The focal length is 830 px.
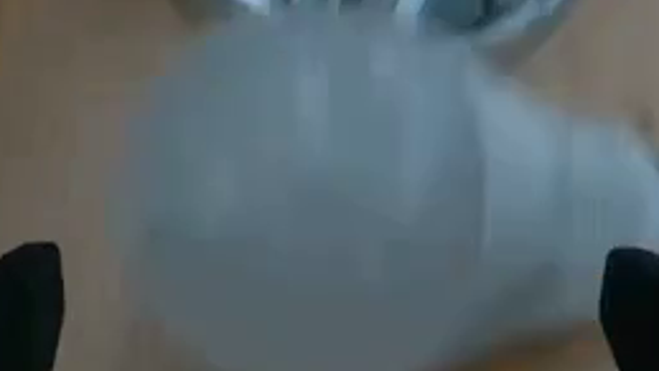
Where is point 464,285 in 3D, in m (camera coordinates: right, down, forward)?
(0.022, 0.016, 0.140)

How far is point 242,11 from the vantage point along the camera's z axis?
16.5cm

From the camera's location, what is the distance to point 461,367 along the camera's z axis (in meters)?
0.15

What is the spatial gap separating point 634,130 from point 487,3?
4.1 cm

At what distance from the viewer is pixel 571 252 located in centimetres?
14.6

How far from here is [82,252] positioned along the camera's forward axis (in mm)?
147

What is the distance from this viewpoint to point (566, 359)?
5.98 inches

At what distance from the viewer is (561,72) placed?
180 mm

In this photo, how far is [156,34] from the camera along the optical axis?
6.71 inches

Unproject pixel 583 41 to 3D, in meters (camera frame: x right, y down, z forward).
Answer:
(0.055, -0.032, 0.185)

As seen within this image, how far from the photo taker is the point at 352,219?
0.458 feet

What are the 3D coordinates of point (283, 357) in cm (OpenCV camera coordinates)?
(-0.8, 2.8, 14.0)

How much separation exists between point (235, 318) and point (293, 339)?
0.01m

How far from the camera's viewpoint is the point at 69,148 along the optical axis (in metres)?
0.16

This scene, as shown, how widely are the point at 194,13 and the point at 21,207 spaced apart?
0.06 m
